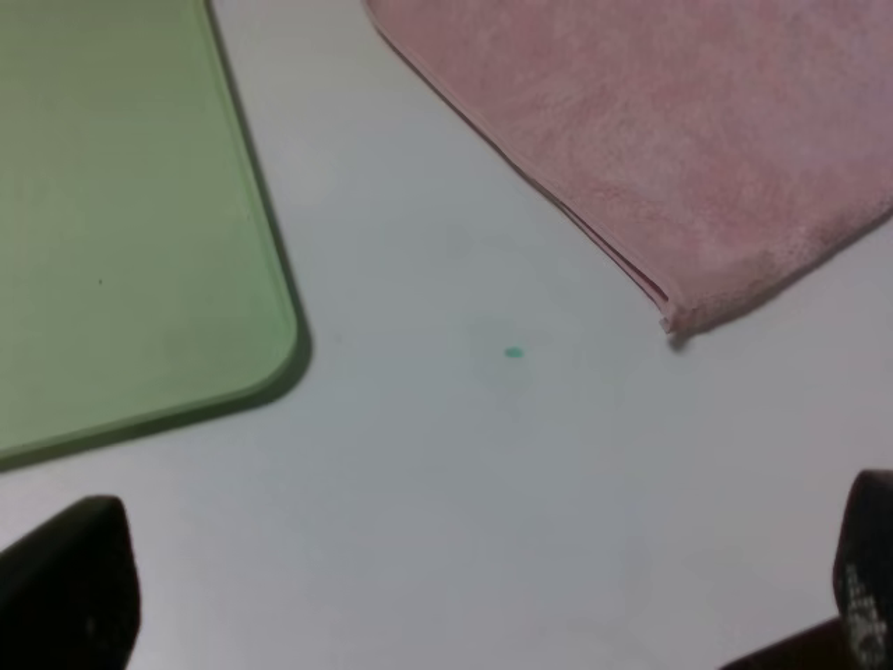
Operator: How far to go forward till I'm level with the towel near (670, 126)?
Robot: 40 cm
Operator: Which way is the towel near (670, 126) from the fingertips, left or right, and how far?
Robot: right 13 cm
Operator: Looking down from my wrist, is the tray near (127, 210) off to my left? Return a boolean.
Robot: true
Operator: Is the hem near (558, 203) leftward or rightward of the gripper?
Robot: right
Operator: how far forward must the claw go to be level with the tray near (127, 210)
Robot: 33 cm
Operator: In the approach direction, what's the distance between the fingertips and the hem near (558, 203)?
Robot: 36 cm
